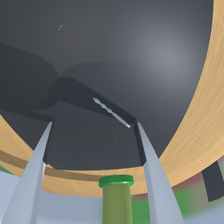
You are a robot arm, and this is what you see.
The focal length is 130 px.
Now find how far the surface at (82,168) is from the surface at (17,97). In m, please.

0.181 metres

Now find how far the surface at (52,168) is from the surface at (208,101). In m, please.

0.286 metres

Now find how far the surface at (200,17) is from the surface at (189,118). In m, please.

0.109 metres

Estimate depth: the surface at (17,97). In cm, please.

9.1 centimetres

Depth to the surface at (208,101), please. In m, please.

0.118 metres

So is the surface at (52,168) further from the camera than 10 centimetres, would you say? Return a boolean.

True

